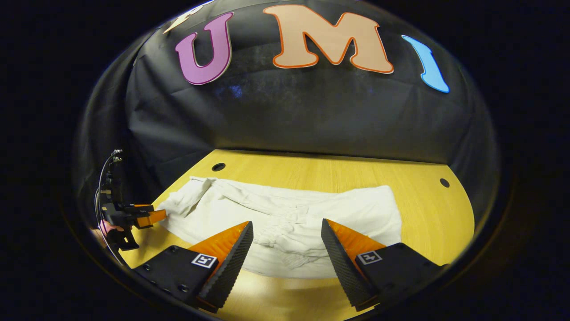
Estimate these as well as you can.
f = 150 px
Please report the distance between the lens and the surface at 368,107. Its depth is about 32.7 centimeters.
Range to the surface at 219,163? Approximately 50.7 centimeters.
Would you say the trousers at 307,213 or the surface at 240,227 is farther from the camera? The more distant is the trousers at 307,213.
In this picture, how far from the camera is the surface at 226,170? Somewhere near 46.1 centimeters.
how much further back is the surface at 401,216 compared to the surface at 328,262 My estimate is 5.9 centimeters.
